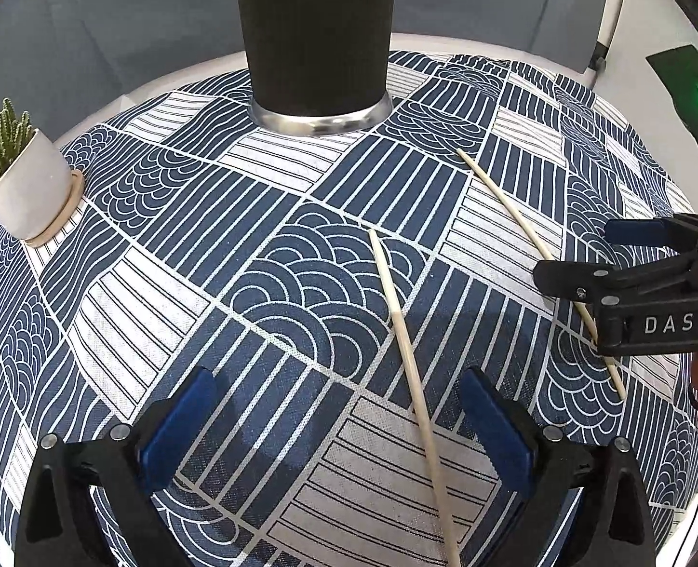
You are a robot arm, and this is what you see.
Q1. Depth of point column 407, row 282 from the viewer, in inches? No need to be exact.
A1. Roughly 5 inches.

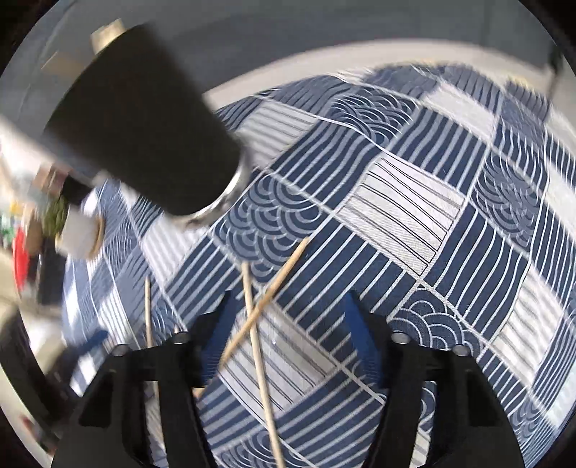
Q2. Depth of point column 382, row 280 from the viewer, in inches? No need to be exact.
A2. Roughly 5 inches.

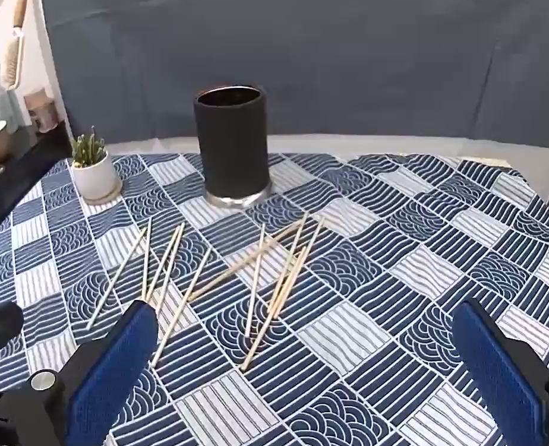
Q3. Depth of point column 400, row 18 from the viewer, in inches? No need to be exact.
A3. Roughly 22 inches.

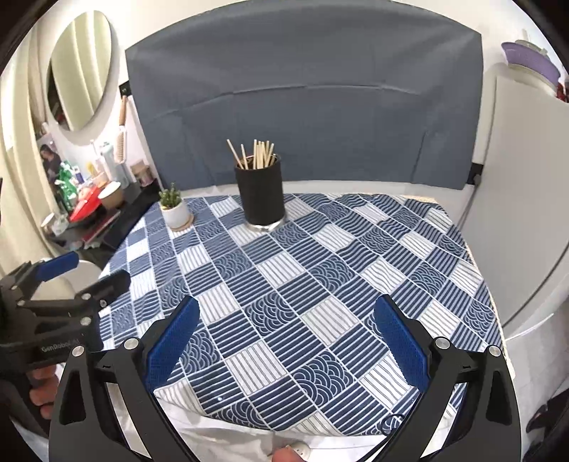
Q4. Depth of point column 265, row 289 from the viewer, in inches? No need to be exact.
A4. Roughly 16 inches.

